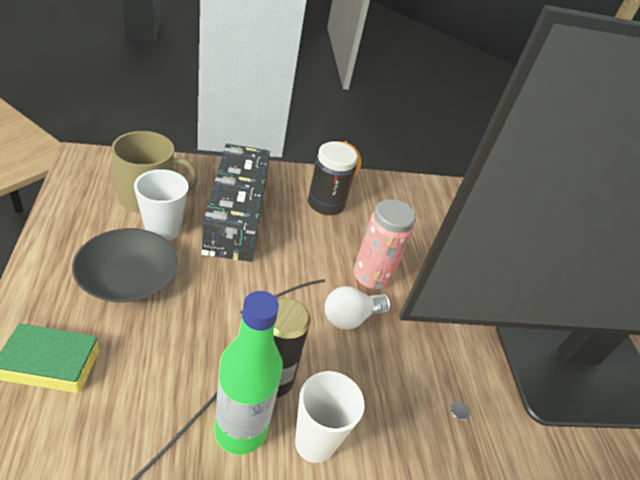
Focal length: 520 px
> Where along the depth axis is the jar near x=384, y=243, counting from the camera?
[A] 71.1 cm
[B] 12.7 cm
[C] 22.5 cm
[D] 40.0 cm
[A] 71.1 cm
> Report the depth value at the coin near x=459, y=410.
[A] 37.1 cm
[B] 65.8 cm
[B] 65.8 cm
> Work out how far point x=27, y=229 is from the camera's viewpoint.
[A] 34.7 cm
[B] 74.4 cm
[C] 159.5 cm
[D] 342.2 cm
[B] 74.4 cm
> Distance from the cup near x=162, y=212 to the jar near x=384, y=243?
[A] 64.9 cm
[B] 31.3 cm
[B] 31.3 cm
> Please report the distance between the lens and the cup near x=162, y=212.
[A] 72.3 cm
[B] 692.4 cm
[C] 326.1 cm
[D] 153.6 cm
[A] 72.3 cm
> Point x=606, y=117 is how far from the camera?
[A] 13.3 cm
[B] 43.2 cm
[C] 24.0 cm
[B] 43.2 cm
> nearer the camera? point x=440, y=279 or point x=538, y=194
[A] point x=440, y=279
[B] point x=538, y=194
[B] point x=538, y=194
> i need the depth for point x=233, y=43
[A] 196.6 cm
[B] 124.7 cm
[A] 196.6 cm
